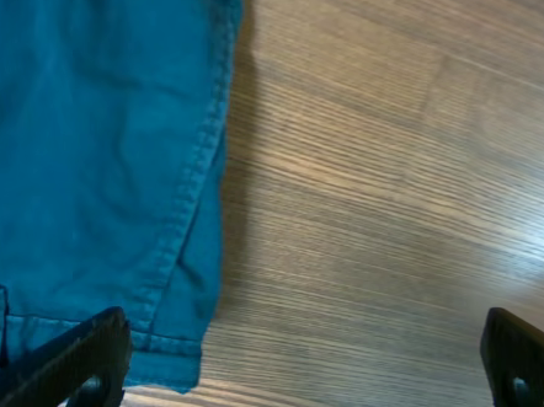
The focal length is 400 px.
<question>The shorts at column 51, row 149 — how much sideways and how much up or down to line up? [cm] A rough figure will do.</question>
<answer>Left 10 cm, then up 2 cm</answer>
<question>Quick check: fingertips to the shorts at column 51, row 149, along the approach axis, how far? [cm] A rough figure will do.</question>
<answer>7 cm</answer>
